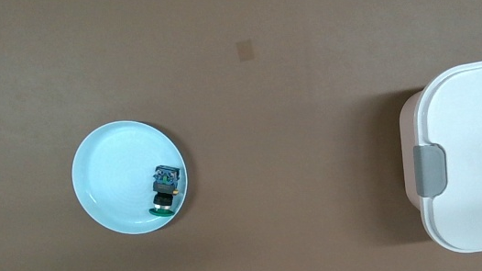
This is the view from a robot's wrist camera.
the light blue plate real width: 185 millimetres
